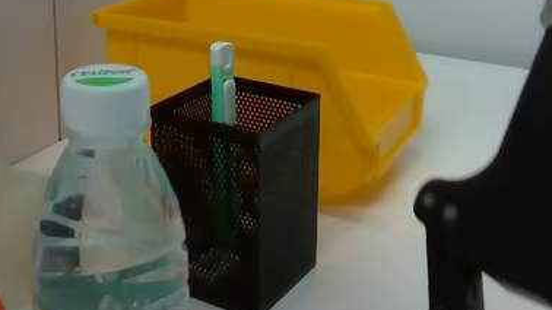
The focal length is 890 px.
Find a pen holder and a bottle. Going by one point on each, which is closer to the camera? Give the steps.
Pen holder: pixel (246, 205), depth ≈ 47.2 cm
Bottle: pixel (110, 263), depth ≈ 31.7 cm
Depths: 31.7 < 47.2
Closer to the camera: bottle
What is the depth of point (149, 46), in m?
0.637
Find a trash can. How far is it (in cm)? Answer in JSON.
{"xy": [297, 50], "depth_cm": 58.1}
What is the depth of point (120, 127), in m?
0.317
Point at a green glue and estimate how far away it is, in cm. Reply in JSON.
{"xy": [221, 101], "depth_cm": 52.5}
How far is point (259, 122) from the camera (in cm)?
53.7
